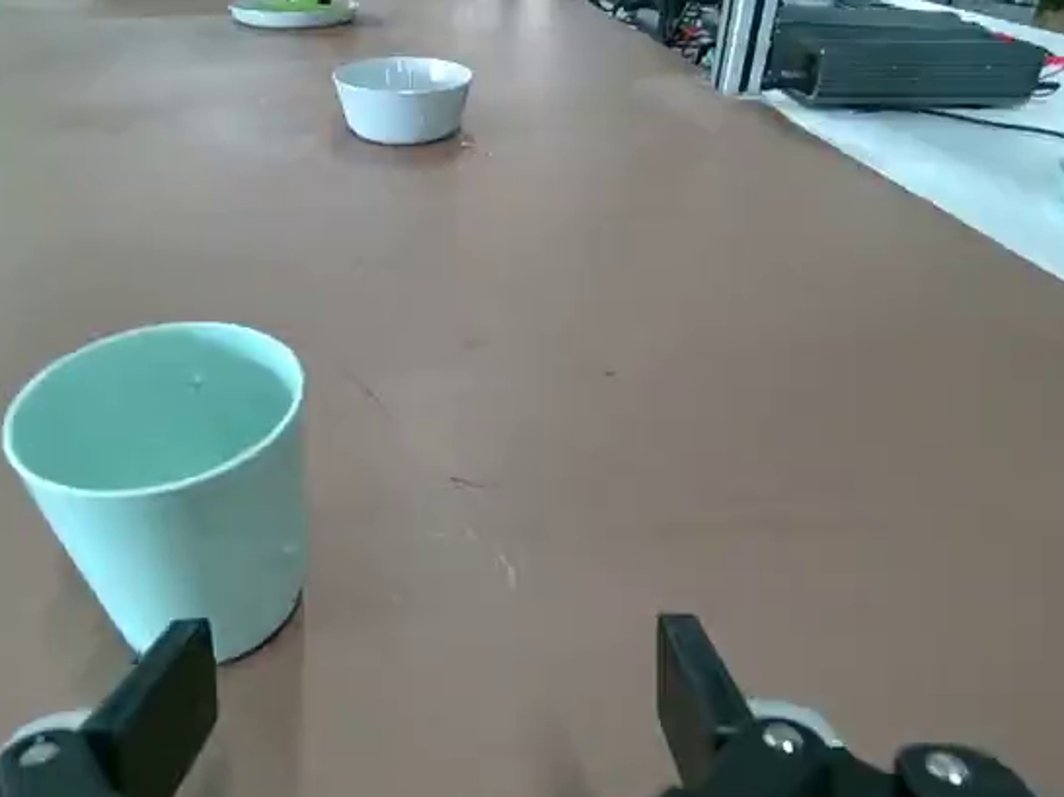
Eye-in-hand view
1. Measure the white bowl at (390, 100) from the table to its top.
4.8 cm
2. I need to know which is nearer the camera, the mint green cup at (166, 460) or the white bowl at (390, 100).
the mint green cup
